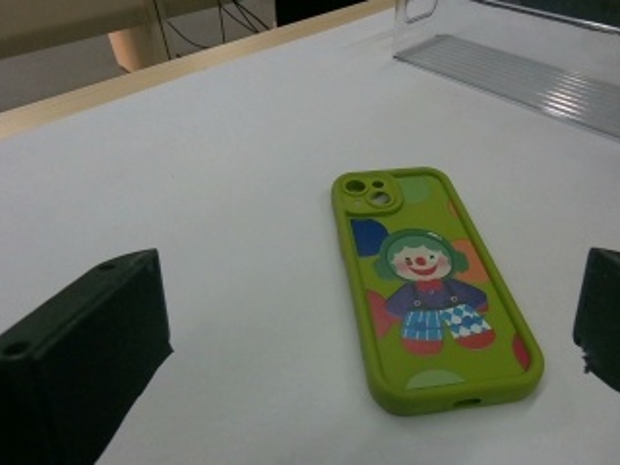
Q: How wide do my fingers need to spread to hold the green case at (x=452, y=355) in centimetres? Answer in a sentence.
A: Side to side, the width of the green case at (x=452, y=355) is about 7.5 centimeters.
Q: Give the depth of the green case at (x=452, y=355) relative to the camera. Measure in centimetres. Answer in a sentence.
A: From where the picture was taken, the green case at (x=452, y=355) is about 18.1 centimeters away.
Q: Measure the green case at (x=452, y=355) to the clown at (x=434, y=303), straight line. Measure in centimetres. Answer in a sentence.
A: Measured in 3D, the distance from the green case at (x=452, y=355) to the clown at (x=434, y=303) is 2.7 centimeters.
